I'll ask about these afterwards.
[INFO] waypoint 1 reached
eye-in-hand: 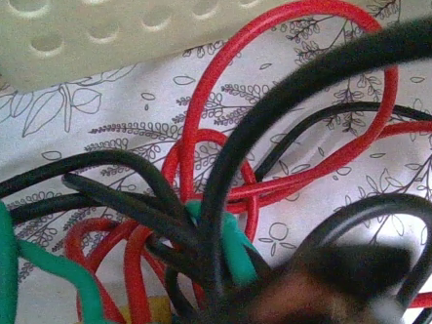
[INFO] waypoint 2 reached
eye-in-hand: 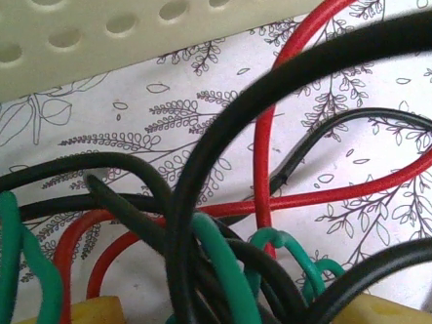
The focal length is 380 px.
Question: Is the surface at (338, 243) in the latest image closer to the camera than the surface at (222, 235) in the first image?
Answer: No

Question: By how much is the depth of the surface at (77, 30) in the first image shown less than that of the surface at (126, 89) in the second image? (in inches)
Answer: 1.0 inches

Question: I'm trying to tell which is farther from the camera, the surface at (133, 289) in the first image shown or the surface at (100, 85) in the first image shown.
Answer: The surface at (100, 85) in the first image shown

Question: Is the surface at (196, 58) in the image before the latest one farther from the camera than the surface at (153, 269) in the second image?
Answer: Yes

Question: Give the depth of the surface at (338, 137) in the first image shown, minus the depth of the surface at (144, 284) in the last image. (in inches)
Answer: 1.0 inches

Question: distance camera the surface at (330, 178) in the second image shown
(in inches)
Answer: 4.7 inches

